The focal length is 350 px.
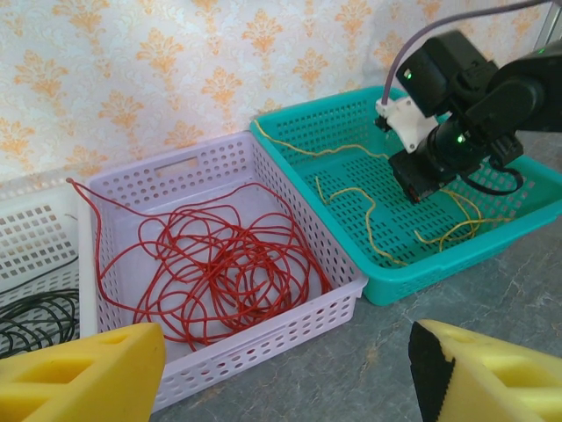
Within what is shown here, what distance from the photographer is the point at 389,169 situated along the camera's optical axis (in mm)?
576

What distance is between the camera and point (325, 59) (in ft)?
1.752

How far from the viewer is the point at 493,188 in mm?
432

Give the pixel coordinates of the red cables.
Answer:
[220, 265]

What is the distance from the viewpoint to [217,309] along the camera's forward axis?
1.305 feet

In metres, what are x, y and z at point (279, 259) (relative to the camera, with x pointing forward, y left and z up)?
(0.448, -0.004, -0.062)

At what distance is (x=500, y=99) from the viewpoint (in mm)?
276

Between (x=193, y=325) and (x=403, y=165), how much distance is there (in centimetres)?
31.2

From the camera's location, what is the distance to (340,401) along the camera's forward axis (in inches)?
12.57

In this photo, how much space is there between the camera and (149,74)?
457 mm

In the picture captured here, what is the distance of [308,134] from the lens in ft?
1.871

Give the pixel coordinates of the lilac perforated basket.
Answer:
(290, 188)

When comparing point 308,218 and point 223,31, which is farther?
point 223,31

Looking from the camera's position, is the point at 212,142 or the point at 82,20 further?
the point at 212,142

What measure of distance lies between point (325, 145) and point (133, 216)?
0.332 meters

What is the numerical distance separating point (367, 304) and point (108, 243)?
337 mm

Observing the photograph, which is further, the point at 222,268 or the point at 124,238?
the point at 124,238

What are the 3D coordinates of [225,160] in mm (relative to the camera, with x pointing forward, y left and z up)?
(558, 83, 83)

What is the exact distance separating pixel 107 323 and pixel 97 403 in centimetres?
30.9
